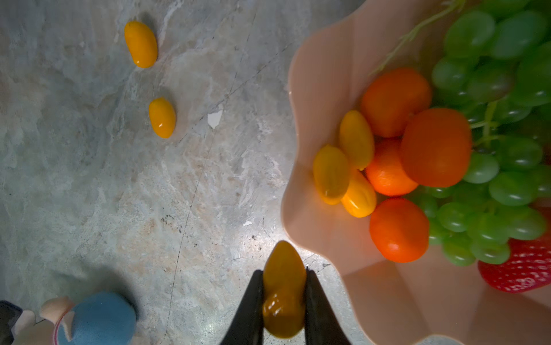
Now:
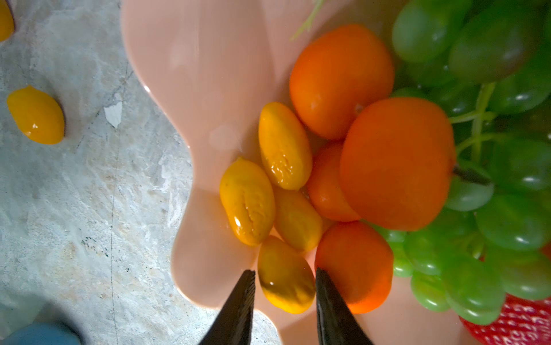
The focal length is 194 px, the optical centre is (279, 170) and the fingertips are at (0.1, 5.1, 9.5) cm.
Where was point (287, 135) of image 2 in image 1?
[362, 131]
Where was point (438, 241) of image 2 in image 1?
[462, 207]
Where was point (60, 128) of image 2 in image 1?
[171, 127]
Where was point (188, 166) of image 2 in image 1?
[264, 159]
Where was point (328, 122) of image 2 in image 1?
[388, 125]
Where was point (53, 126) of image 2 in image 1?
[169, 125]
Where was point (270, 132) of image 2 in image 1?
[351, 128]
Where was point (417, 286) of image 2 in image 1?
[447, 248]
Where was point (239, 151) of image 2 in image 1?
[326, 141]
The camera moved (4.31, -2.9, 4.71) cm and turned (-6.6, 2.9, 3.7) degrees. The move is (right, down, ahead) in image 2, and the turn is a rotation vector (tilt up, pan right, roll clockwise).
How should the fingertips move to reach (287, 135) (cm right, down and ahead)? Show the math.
Same point in image 1: (362, 131)
Lens distortion: small
With the camera's turn undone = (362, 131) rotated by (6.6, -2.9, -3.7) degrees = (350, 103)
Disparity in x = 350 - 287 = 63 px
Pixels from centre = 350 - 279 = 71 px
Depth = (focal length * move right - pixels from centre * move ahead) / disparity = (194 * 4.31 - 71 * 4.71) / 63 = (836.14 - 334.41) / 63 = 501.73 / 63 = 8.0 cm
Right of the camera = (x - centre x) * depth / focal length = (287 - 279) * 8.0 / 194 = 0.3 cm
Down from the camera = (y - centre y) * depth / focal length = (135 - 170) * 8.0 / 194 = -1.4 cm
Offset = (right, down, depth) - fingertips = (0.3, -1.4, 8.0) - (0.1, 5.1, 9.5) = (0.2, -6.5, -1.5) cm
Is that point where the fingertips would close? no
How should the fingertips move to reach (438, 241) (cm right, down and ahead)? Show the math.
Same point in image 1: (462, 207)
Lens distortion: small
With the camera's turn undone = (462, 207) rotated by (6.6, -2.9, -3.7) degrees = (444, 172)
Disparity in y = 172 - 241 = -69 px
Pixels from centre = 172 - 170 = 2 px
Depth = (focal length * move down - pixels from centre * move ahead) / disparity = (194 * (-2.9) - 2 * 4.71) / (-69) = (-562.6 - 9.42) / (-69) = -572.02 / (-69) = 8.3 cm
Right of the camera ~ 6.8 cm
Down from the camera ~ 2.8 cm
Offset = (right, down, depth) - fingertips = (6.8, 2.8, 8.3) - (0.1, 5.1, 9.5) = (6.7, -2.3, -1.2) cm
Is that point where the fingertips would close? no
